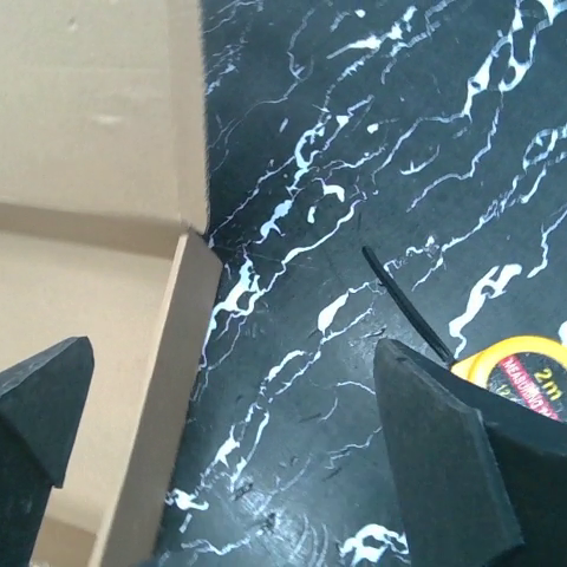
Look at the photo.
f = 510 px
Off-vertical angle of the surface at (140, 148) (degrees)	51
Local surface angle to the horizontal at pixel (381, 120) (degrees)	0
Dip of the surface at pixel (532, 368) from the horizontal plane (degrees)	1
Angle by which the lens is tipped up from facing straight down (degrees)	21
